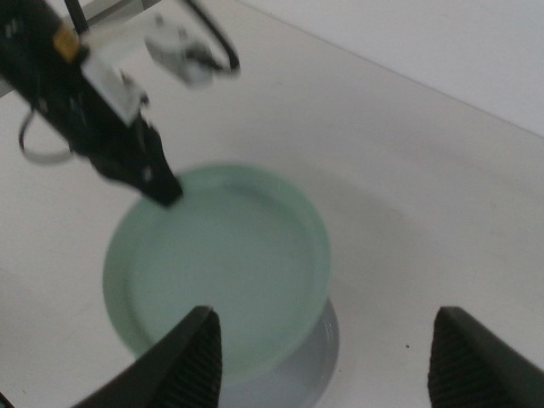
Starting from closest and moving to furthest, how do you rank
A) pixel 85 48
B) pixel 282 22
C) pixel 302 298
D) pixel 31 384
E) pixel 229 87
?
1. pixel 85 48
2. pixel 302 298
3. pixel 31 384
4. pixel 229 87
5. pixel 282 22

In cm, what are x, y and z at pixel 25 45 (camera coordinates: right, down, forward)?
(-15.0, -9.6, 32.3)

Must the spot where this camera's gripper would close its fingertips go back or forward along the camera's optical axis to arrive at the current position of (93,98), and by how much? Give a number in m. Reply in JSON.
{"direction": "forward", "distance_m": 0.242}

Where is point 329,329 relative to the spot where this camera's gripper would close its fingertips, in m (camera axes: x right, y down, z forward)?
(0.041, 0.087, 0.364)

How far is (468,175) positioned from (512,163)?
0.06m

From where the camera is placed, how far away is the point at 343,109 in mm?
652

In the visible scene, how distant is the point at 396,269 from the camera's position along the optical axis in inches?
20.62

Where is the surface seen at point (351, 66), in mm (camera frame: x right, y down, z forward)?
(110, -189, 700)

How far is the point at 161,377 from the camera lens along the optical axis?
8.3 cm

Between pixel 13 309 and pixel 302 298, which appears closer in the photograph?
pixel 302 298

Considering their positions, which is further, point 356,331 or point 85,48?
point 356,331

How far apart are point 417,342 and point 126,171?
30.4cm

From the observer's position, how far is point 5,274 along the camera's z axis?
0.56 m

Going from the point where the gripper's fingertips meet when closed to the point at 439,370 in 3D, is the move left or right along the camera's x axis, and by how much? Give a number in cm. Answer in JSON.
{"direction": "right", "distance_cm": 2.3}

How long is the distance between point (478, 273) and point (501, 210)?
87 millimetres

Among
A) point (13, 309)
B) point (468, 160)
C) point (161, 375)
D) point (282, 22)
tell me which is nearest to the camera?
point (161, 375)

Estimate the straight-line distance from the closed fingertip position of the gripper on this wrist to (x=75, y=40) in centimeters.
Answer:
30.6

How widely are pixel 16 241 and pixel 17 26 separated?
33.7cm

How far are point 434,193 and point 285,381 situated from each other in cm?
26.6

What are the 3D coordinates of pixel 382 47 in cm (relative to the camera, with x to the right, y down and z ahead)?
(15.1, -21.4, 69.4)

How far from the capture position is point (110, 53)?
0.37 meters

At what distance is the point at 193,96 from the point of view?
2.255ft

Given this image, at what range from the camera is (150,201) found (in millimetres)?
446

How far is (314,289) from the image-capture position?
39.8 centimetres

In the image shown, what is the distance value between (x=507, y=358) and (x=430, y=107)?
0.60 m

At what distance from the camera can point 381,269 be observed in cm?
52.5

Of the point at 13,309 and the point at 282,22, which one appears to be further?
the point at 282,22
